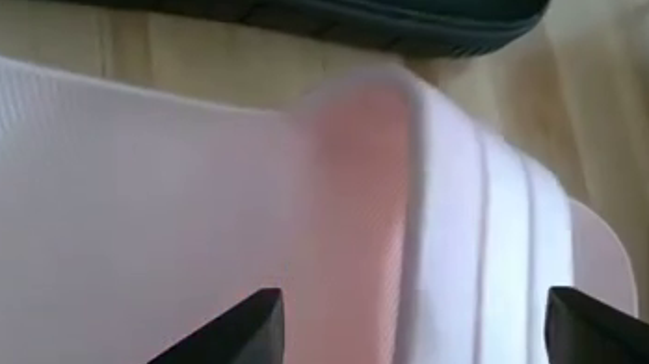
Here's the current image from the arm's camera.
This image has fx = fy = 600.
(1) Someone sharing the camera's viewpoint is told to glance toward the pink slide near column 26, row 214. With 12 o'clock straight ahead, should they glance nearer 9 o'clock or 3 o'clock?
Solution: 9 o'clock
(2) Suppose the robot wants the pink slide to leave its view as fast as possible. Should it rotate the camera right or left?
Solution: right
